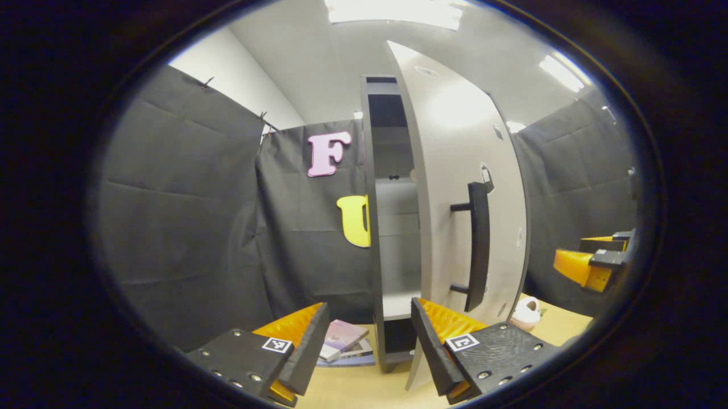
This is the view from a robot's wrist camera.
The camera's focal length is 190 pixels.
Of the two, the spot at <385, 155> and the spot at <339, 97>, which one is farther back?
The spot at <339, 97>
Is the spot at <366, 70> or is the spot at <356, 179> the farther one from the camera?
The spot at <366, 70>
The spot at <272, 155> closer than 80 inches to the lens? Reply YES or NO.
YES
